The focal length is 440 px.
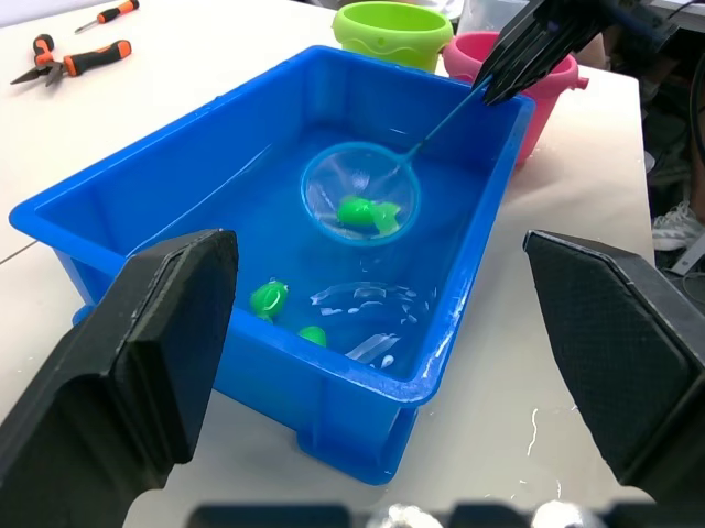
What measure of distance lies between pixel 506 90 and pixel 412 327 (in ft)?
0.53

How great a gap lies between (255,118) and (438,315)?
20.6 cm

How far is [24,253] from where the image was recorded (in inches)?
10.17

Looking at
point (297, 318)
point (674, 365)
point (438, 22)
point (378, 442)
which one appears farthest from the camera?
point (438, 22)

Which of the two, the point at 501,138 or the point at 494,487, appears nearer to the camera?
the point at 494,487

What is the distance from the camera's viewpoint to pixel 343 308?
0.23 metres

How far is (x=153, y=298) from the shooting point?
0.06m

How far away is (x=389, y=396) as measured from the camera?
133 millimetres

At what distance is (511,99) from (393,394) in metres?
0.22

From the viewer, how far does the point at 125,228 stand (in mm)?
227

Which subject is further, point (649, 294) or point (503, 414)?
point (503, 414)

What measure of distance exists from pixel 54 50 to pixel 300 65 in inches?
15.33

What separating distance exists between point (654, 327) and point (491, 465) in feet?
0.51

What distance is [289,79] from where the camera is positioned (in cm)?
32.0

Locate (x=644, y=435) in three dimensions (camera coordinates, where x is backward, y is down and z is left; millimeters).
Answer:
(-62, 25, -43)

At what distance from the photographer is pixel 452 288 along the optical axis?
0.17 meters

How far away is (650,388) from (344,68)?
0.34 m

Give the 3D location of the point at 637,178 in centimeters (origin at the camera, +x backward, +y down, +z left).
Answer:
(-40.1, -8.1, -27.2)

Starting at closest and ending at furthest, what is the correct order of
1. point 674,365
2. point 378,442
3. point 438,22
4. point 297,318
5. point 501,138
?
1. point 674,365
2. point 378,442
3. point 297,318
4. point 501,138
5. point 438,22

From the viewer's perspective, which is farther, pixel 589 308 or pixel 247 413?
pixel 247 413

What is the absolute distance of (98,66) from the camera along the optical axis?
489mm

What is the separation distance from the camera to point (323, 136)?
38.1cm

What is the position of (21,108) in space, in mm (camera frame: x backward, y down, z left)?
(-414, -152, 320)
